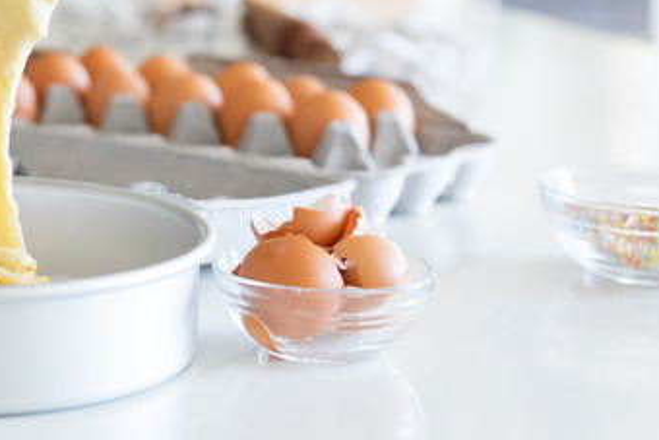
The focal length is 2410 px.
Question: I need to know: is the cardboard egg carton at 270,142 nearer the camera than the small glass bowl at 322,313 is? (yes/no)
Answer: No

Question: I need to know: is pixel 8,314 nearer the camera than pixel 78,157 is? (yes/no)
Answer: Yes

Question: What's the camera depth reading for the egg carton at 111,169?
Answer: 1.29 m

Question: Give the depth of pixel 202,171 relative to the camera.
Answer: 1.24 m

